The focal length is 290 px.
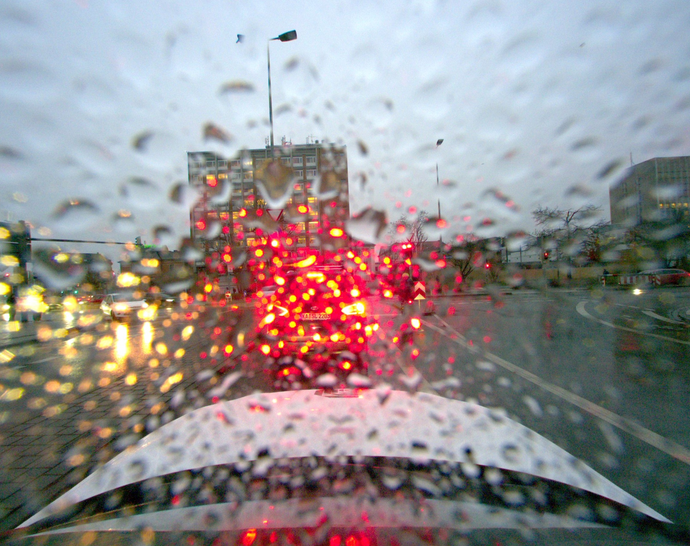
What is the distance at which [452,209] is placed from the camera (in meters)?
12.1

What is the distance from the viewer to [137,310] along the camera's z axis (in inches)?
610

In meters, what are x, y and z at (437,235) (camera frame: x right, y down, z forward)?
(3.84, -1.54, 12.37)

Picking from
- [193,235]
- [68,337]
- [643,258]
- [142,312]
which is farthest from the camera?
[193,235]

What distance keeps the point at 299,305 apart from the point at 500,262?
49651 millimetres

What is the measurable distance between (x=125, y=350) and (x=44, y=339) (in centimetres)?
575

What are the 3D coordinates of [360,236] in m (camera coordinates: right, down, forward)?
(0.79, -1.98, 16.09)

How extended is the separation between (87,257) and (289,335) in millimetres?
83525

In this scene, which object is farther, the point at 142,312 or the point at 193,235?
the point at 193,235

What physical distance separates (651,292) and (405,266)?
2274 cm

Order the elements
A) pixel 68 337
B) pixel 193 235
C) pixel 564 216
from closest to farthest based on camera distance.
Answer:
pixel 68 337, pixel 564 216, pixel 193 235

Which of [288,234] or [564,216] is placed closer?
[288,234]

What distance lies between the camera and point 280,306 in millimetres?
4882

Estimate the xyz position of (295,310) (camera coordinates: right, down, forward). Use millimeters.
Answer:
(-835, 611, 4788)

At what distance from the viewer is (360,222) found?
15.9 metres

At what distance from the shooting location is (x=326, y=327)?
15.6ft

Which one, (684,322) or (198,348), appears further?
(684,322)

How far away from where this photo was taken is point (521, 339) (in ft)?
23.2

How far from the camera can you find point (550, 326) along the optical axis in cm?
876

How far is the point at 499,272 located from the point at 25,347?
53.6 metres

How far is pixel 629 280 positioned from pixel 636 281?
488 mm

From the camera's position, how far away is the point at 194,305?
89.1 feet

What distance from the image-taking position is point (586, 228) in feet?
149
